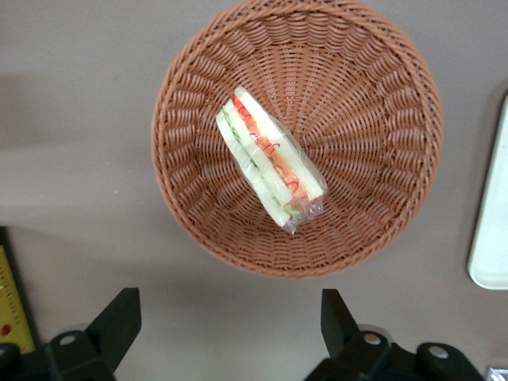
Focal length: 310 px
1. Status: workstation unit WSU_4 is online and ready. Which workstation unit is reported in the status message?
WSU_4
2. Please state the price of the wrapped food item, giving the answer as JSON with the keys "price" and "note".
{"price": null, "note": "The price cannot be determined from the photo."}
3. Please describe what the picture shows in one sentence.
A wrapped sandwich lies in a brown woven basket on a grey surface, with two black gripper fingers at the bottom, part of a yellow object at the left and part of a white object at the right.
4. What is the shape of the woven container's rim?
Approximately round.
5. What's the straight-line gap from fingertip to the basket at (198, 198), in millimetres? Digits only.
214
